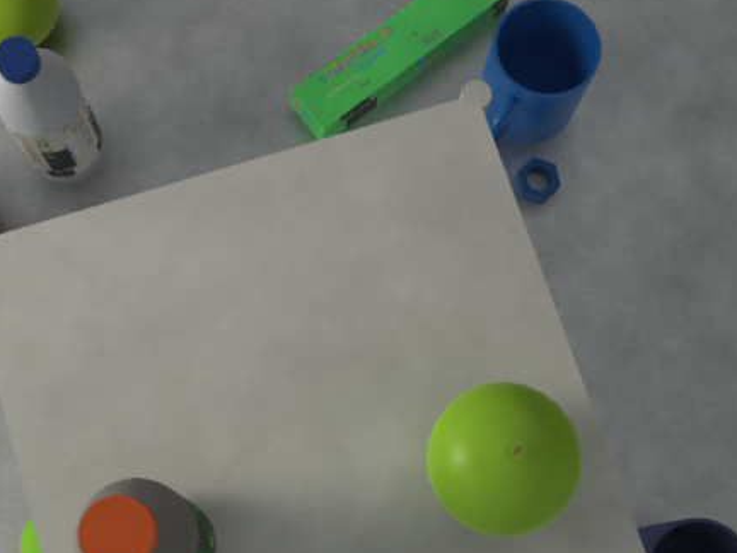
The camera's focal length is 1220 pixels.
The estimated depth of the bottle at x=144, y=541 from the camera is 0.475 m.
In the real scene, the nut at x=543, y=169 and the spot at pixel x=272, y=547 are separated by 0.481 m, point to point.
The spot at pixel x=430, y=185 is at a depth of 0.691 m.
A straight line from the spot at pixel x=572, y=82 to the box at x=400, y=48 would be 0.150 m long.
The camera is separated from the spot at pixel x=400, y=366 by 0.665 m.
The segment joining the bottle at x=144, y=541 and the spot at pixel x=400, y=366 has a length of 0.224 m.
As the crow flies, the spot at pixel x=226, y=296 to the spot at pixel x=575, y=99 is 0.406 m.
